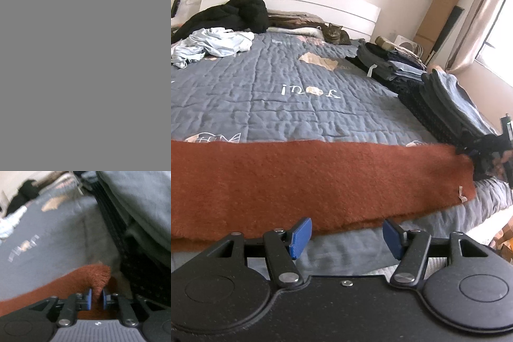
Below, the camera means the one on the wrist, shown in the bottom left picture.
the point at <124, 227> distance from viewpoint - 228 mm
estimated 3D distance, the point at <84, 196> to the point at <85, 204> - 104 mm
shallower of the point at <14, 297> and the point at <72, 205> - The point at <14, 297>
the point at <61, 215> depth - 512 mm
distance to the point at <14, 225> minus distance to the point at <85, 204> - 298 mm
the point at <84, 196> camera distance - 550 mm
